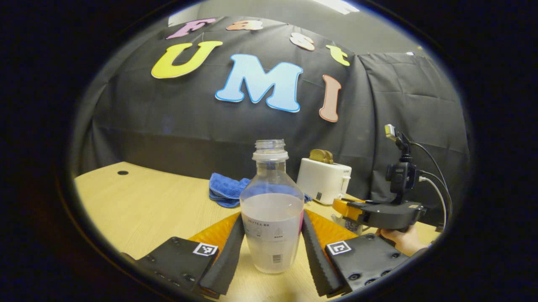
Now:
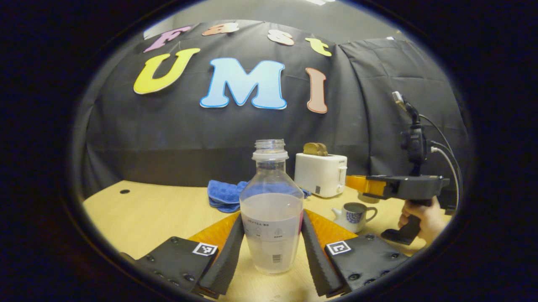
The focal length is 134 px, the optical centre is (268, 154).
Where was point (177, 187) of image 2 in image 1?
[178, 176]
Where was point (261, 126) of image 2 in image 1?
[272, 126]
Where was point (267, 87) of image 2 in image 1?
[283, 88]
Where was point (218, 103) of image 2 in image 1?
[233, 98]
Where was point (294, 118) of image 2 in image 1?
[305, 123]
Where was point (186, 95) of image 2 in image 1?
[203, 85]
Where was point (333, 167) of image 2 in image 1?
[337, 176]
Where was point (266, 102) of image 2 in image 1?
[280, 103]
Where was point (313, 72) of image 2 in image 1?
[329, 80]
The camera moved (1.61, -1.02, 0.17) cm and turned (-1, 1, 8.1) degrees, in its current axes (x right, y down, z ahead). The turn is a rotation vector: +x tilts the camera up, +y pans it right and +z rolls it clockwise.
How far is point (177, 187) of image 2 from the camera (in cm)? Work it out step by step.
Match in image 1: (178, 176)
Lens distortion: too large to triangulate
Depth ~ 46.2 cm
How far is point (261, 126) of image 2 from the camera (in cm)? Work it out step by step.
Match in image 1: (272, 126)
Lens distortion: small
With the camera's turn undone = (272, 126) rotated by (1, -1, -8.1) degrees = (266, 123)
Parallax in x = 266 - 261 = 5 px, too small to triangulate
Depth ~ 51.4 cm
